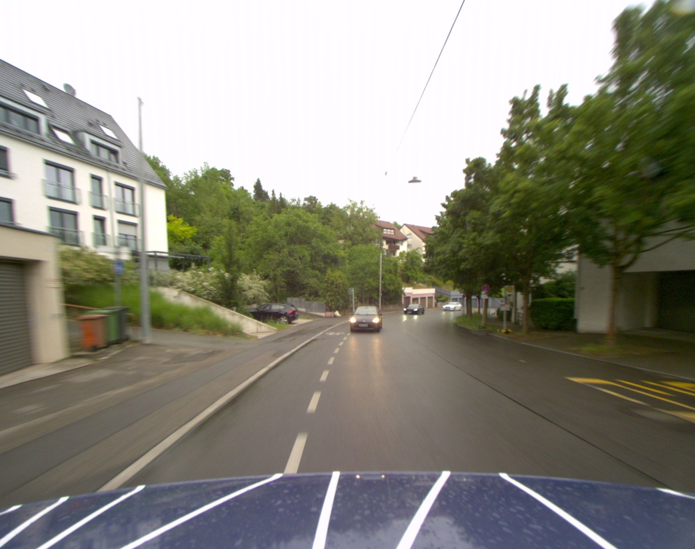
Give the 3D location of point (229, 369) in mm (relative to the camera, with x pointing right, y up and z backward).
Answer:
(-3124, -2501, -8251)

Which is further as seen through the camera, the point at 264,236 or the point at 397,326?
the point at 264,236

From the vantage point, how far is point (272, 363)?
9.27m

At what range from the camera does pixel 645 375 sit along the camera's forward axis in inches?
319

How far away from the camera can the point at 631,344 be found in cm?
1269

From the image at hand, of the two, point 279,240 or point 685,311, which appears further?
point 279,240

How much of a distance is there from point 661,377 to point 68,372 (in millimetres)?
13812

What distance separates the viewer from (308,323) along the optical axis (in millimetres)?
24366

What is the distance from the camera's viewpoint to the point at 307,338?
15928 mm

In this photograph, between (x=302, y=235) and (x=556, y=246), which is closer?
(x=556, y=246)

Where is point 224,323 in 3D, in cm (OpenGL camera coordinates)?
(-548, -218, -1407)

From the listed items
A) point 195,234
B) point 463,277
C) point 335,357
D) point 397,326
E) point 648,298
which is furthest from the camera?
point 195,234

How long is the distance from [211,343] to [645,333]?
1814 centimetres

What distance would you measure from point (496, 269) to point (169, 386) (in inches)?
748

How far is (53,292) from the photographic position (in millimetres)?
7199

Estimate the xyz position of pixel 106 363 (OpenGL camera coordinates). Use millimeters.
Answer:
(-6156, -2261, -7891)

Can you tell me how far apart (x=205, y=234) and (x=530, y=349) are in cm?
5292

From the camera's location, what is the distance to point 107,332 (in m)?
8.26

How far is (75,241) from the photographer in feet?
72.9

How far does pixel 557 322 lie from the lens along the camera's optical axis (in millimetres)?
18610

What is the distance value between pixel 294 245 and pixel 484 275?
22857mm

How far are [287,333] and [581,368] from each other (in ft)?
44.2

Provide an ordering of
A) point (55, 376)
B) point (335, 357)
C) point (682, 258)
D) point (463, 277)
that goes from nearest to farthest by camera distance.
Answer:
point (55, 376), point (335, 357), point (682, 258), point (463, 277)
